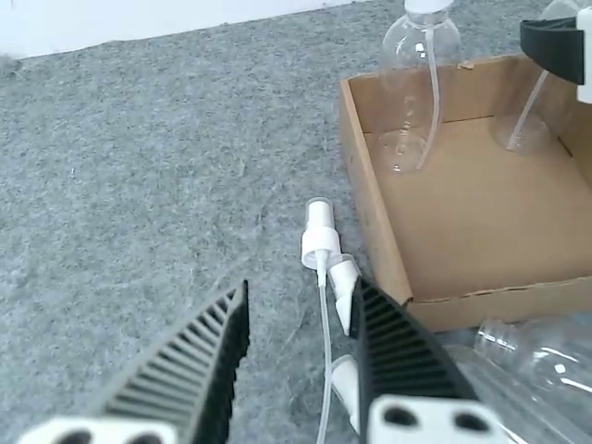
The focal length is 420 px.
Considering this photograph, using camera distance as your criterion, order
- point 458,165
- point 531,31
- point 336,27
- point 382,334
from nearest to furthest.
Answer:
point 382,334, point 531,31, point 458,165, point 336,27

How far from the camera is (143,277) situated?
256 millimetres

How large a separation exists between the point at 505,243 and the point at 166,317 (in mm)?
206

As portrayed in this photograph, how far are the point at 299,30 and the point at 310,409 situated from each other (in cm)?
32.9

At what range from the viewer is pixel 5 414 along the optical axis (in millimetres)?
218

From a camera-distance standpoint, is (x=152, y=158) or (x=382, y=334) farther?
(x=152, y=158)

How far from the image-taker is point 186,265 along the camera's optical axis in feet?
0.85

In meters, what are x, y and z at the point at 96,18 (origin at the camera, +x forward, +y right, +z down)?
(0.379, -0.180, -0.187)

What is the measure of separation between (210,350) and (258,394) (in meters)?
0.13

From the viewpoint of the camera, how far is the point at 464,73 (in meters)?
0.28

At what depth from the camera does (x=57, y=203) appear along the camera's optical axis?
0.967 ft

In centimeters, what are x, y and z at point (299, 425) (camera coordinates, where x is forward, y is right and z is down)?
(20.5, 0.2, 9.9)

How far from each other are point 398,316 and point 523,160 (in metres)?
0.23

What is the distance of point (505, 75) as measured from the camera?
282 mm

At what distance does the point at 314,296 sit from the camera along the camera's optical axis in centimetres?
24.2

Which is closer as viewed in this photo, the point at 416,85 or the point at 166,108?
the point at 416,85

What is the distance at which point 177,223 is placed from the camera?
27.8 centimetres

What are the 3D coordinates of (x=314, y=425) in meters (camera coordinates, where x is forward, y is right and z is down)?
(0.205, 0.009, 0.099)

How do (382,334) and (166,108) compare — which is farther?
(166,108)

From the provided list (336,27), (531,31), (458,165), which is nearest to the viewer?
(531,31)

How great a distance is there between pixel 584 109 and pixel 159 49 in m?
0.35

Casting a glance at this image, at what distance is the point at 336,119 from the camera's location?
322 millimetres

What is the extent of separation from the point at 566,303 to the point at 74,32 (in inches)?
17.28
